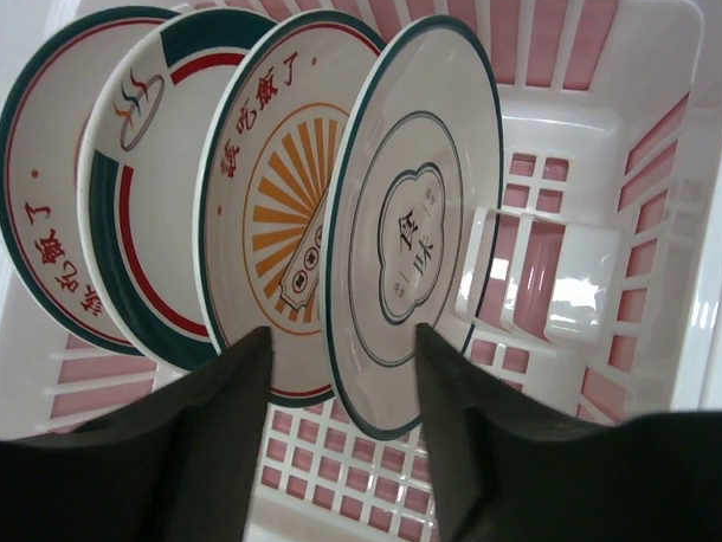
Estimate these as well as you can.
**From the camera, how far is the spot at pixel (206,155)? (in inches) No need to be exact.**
That's 6 inches.

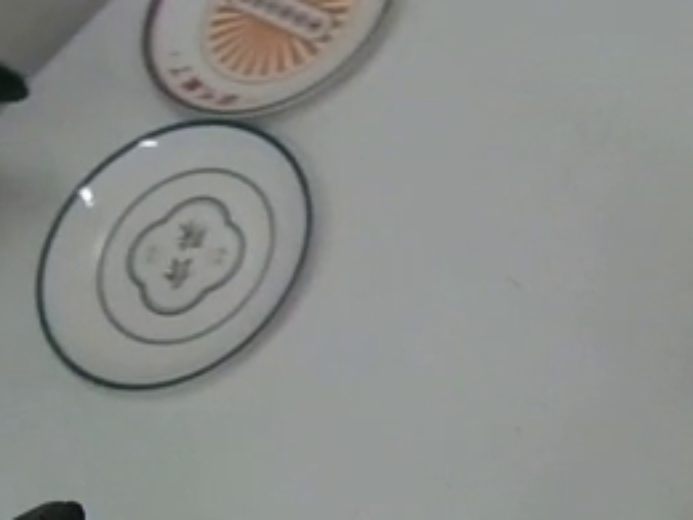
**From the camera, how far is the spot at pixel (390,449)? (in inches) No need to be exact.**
That's 21 inches.

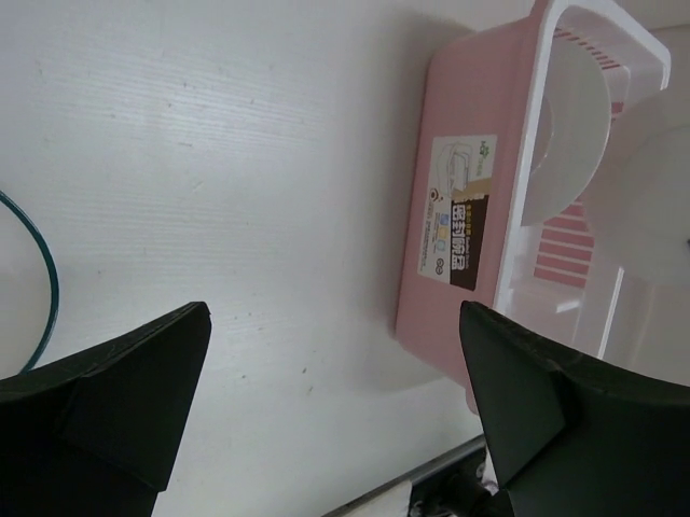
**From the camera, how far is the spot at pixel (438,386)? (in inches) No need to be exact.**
That's 24 inches.

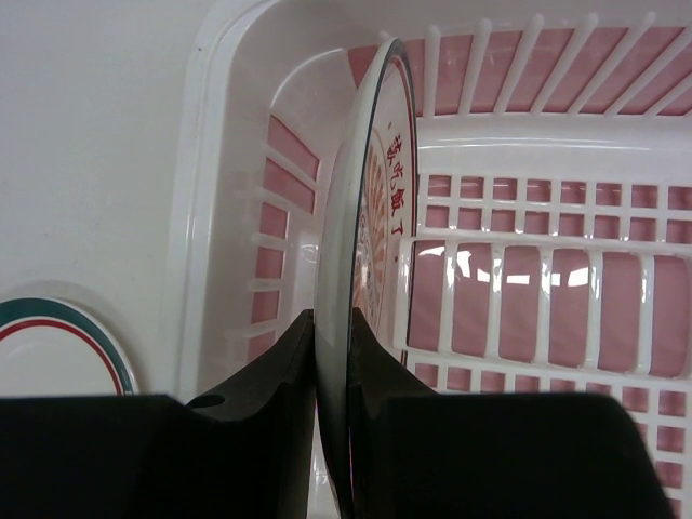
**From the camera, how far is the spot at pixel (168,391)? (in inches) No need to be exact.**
That's 6 inches.

